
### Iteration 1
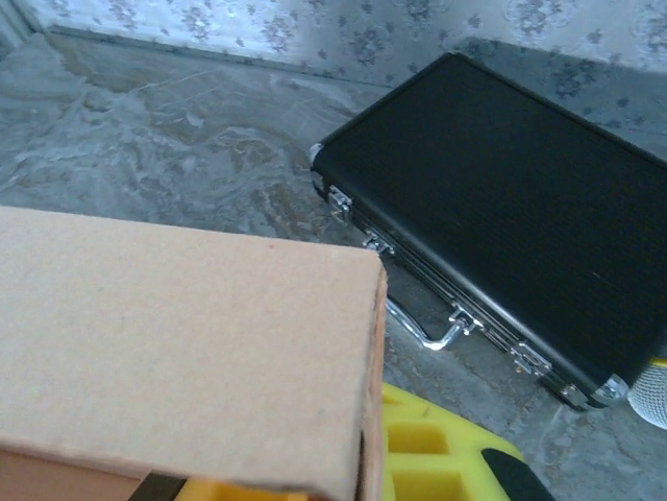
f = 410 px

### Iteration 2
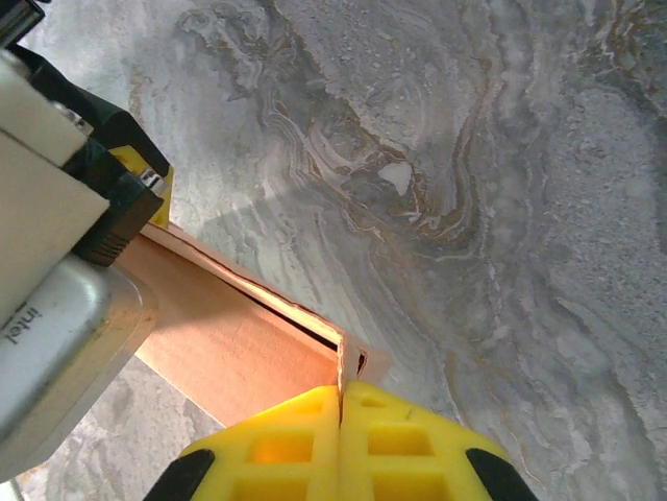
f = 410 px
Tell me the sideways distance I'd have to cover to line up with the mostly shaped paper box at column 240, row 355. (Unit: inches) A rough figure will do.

left 1

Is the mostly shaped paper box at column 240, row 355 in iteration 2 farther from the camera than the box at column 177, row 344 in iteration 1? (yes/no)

yes

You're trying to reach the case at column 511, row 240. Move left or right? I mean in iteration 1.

right

